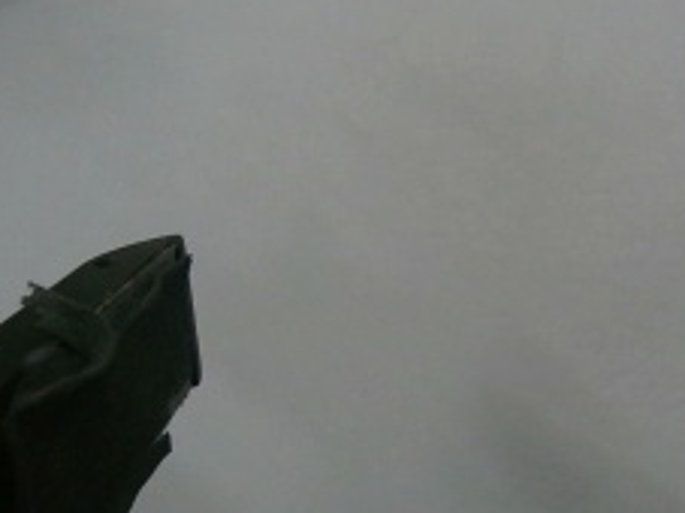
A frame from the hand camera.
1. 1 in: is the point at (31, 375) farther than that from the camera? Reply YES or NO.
YES.
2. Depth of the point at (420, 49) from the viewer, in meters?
Around 0.209 m.
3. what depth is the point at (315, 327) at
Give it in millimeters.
Around 172 mm.
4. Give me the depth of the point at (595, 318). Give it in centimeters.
Around 16.1 cm.
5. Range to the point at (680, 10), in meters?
Around 0.202 m.
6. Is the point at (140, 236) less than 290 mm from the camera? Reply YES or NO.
YES.
